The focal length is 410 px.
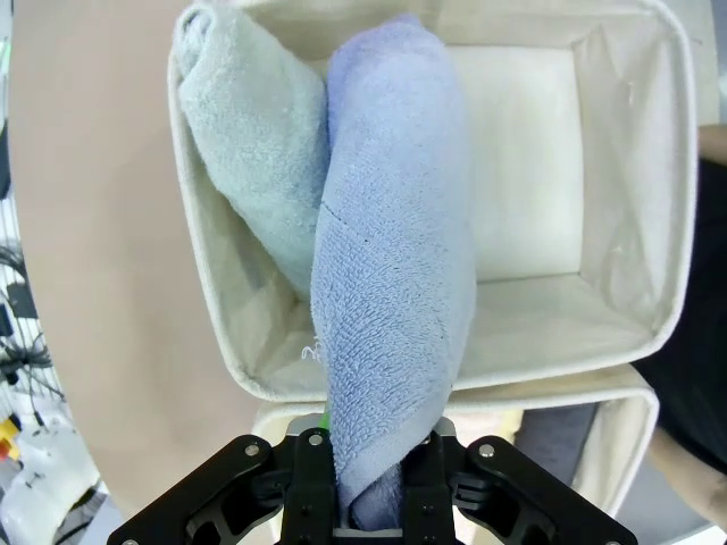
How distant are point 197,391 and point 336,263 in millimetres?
344

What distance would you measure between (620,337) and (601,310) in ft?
0.146

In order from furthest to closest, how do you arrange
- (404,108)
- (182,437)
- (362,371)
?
(182,437) → (404,108) → (362,371)

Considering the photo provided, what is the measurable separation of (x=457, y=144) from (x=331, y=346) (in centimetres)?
8.7

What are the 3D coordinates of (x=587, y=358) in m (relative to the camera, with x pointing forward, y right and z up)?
(0.222, 0.135, -0.045)

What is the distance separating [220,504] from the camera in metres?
0.086

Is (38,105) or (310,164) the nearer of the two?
(310,164)

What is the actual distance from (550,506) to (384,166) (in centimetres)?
11.0

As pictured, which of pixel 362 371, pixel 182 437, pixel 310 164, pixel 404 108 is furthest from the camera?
pixel 182 437

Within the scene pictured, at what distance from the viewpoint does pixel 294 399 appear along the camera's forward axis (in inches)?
9.10

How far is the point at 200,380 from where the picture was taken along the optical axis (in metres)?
0.396

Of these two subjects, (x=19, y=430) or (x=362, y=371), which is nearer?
(x=362, y=371)

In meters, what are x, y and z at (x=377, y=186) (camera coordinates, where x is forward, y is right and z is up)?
(0.130, 0.004, 0.031)

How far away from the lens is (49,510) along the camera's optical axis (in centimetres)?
46.7

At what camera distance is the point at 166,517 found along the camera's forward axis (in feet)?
0.247

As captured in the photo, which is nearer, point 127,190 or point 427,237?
point 427,237

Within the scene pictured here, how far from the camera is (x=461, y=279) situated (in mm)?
127

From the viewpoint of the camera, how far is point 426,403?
0.340 ft

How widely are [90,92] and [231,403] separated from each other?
34.4 centimetres

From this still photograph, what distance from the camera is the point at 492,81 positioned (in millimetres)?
286

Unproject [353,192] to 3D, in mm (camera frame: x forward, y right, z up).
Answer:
(132, -3, 29)

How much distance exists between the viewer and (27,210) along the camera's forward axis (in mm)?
342
